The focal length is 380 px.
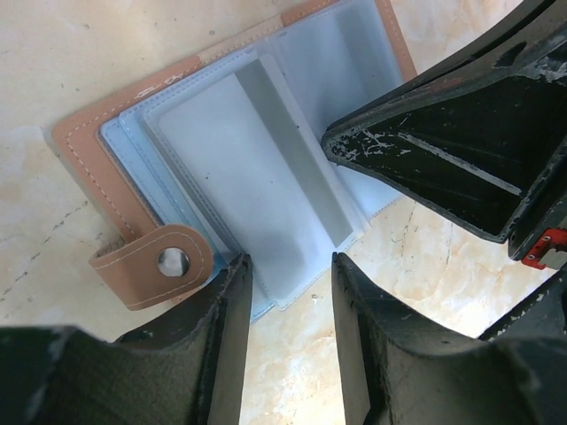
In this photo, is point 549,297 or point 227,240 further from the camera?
point 549,297

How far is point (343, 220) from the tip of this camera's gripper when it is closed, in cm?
3.7

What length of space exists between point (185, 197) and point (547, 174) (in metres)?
0.120

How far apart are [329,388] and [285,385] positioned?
0.027m

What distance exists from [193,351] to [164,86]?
0.355ft

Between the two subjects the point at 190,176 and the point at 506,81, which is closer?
the point at 506,81

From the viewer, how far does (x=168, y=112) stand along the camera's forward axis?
0.136 m

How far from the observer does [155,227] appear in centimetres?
14.1

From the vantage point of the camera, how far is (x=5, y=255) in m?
0.122

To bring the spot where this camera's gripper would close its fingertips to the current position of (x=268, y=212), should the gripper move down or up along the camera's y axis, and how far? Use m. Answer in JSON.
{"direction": "up", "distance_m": 0.020}

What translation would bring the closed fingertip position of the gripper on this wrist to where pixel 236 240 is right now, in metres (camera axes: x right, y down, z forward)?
(-0.021, -0.008, 0.001)

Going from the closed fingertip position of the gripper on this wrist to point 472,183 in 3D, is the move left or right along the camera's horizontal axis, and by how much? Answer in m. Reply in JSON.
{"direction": "right", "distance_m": 0.067}

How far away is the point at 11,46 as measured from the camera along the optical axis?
0.390 ft

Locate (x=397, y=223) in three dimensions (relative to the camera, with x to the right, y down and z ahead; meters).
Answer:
(0.062, 0.006, 0.206)

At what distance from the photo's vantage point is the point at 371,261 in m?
0.200

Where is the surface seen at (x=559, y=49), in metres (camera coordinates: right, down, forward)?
(0.072, -0.043, 0.098)

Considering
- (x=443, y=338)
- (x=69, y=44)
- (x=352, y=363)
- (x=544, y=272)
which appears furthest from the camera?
(x=544, y=272)

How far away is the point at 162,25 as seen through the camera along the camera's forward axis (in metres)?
0.140

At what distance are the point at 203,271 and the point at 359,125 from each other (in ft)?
0.260

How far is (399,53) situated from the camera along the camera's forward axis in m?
0.192

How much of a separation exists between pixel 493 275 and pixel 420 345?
227 millimetres

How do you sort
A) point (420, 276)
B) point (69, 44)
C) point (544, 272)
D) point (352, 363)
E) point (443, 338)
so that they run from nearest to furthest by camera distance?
point (443, 338)
point (352, 363)
point (69, 44)
point (420, 276)
point (544, 272)

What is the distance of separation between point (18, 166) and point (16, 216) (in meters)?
0.016

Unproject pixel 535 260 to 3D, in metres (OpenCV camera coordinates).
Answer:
(0.086, 0.017, 0.128)

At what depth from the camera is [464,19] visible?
22.0cm

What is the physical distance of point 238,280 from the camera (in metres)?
0.114

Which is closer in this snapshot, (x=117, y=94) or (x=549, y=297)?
(x=117, y=94)
